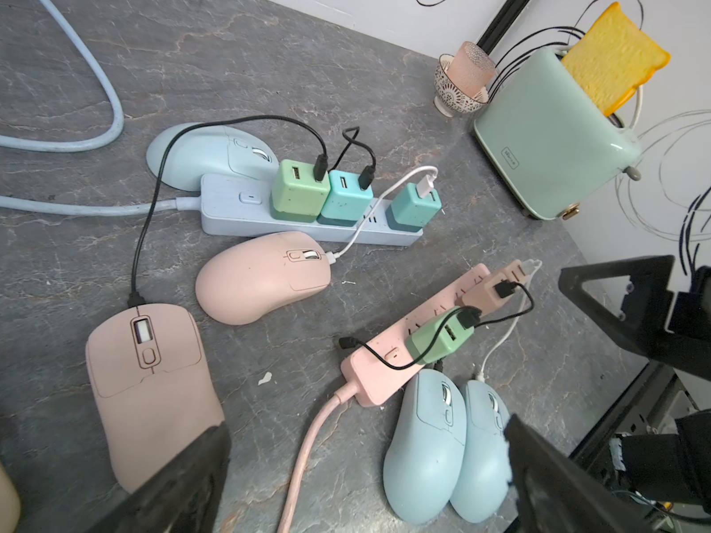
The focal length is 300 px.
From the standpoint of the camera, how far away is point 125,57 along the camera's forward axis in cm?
31.0

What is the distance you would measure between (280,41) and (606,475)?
0.67 m

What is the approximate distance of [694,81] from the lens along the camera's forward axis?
0.47 m

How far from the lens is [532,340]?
15.61 inches

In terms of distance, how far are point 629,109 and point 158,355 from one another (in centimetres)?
72.7

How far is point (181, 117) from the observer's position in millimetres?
308

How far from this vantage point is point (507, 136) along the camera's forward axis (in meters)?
0.52

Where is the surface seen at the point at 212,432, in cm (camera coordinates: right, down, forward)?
(-4.1, 4.5, 8.8)

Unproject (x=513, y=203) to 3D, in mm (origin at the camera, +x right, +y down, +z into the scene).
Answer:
(293, -109, 542)

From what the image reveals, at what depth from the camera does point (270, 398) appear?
23.0 centimetres

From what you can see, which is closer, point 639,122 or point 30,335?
point 30,335

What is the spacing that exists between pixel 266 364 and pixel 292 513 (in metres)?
0.10

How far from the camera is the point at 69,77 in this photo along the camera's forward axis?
0.28 metres

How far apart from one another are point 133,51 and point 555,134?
0.56 metres

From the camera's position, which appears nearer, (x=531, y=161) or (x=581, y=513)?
(x=581, y=513)

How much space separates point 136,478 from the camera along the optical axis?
0.16 m

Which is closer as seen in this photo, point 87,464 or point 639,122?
point 87,464

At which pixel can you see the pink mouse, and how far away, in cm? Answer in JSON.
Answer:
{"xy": [149, 391], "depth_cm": 17.1}
